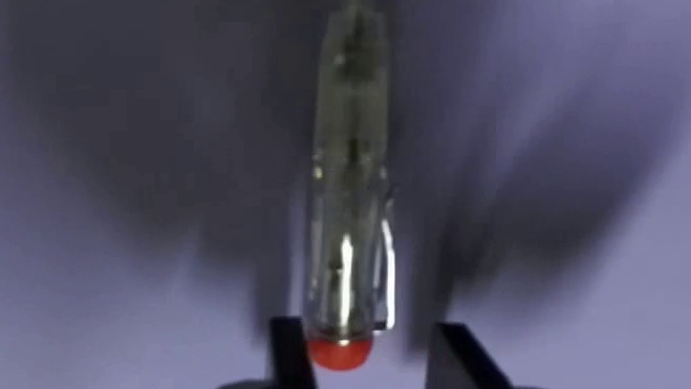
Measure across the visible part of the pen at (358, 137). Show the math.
Real size ≈ 1.6 cm
Edge pixels: (312, 137), (388, 137)
Apparent size = 388 - 312 = 76 px
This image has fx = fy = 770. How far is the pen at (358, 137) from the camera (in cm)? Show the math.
Distance = focal length · real size / apparent size = 770 · 1.6 / 76 = 16.2 cm
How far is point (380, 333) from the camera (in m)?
0.18
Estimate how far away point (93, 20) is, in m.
0.16
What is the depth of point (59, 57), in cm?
16.1
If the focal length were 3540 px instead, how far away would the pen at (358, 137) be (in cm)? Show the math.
Distance = focal length · real size / apparent size = 3540 · 1.6 / 76 = 74.5 cm
